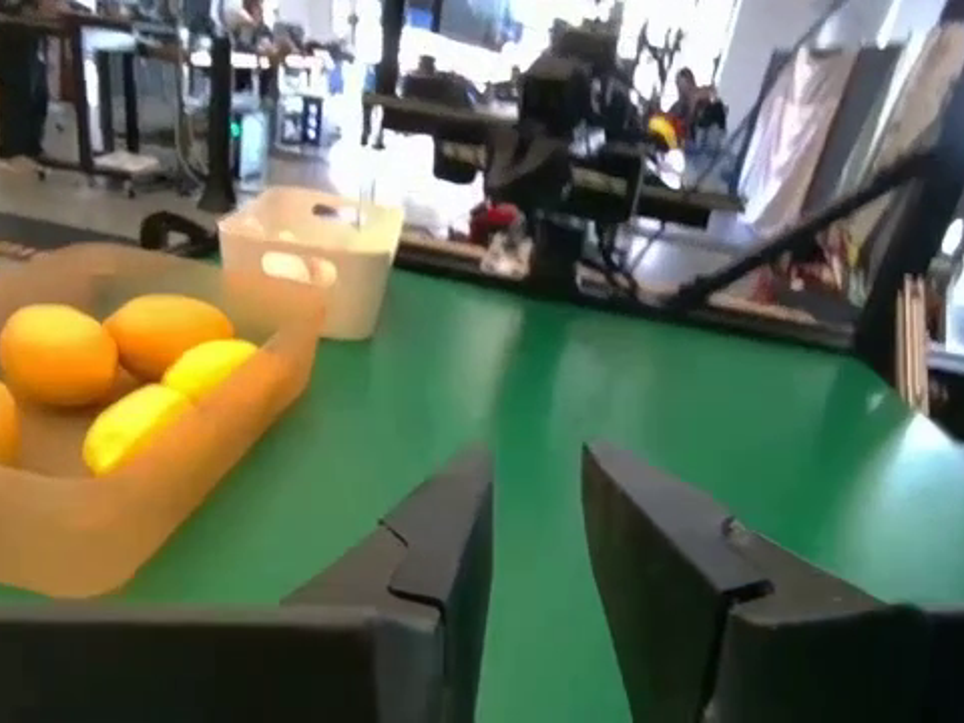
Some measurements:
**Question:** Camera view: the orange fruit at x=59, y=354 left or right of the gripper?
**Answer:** left

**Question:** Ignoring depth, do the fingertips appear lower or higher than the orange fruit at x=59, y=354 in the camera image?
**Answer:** lower

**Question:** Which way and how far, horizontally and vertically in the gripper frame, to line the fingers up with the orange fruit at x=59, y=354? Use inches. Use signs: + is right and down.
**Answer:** (-9.9, 2.5)

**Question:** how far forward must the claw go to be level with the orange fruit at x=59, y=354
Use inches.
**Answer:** 10.0

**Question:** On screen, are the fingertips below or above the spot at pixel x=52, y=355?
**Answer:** below

